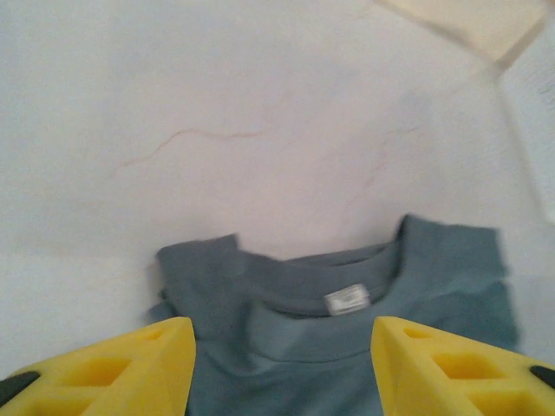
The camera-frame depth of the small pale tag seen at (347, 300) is 22.5 cm.
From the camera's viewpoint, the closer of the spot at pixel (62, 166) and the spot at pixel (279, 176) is the spot at pixel (62, 166).
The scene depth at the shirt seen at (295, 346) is 19.6 cm.
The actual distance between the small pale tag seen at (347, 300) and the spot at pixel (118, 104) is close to 20.9 cm.
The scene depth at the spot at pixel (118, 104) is 24.1 cm.
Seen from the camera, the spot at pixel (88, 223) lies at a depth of 20.4 cm.
